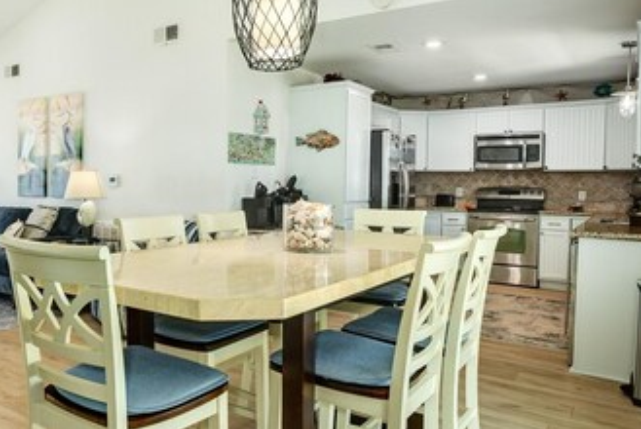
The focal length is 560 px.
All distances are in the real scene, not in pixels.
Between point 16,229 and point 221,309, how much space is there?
15.9 ft

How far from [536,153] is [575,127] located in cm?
45

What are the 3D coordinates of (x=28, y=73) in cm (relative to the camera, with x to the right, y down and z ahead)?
(-349, -170, 605)

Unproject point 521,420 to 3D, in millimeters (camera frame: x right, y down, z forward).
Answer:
(953, 1022, 3093)

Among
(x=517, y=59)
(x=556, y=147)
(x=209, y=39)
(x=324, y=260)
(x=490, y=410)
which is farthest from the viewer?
(x=556, y=147)

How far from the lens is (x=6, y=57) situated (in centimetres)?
624

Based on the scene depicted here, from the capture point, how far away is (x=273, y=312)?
1378mm

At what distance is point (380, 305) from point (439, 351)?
3.13ft

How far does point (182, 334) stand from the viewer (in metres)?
2.04

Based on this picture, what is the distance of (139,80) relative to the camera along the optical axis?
524cm

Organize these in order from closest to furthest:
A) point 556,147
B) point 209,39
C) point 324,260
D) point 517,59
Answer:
point 324,260 < point 209,39 < point 517,59 < point 556,147

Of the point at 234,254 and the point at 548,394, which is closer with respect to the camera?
the point at 234,254

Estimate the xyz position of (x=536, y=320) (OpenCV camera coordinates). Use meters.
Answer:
(1.75, 0.89, 5.27)

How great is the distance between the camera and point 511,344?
4.48m

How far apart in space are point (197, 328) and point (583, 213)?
583 centimetres

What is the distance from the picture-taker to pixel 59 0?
227 inches

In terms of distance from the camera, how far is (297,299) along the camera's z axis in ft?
4.67

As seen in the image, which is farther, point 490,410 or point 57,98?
point 57,98

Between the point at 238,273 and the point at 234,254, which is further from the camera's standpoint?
the point at 234,254

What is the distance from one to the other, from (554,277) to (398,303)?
4440 millimetres

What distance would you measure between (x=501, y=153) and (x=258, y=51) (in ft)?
17.9

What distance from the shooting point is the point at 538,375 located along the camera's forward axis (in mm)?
3800

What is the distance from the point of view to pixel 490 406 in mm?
3236
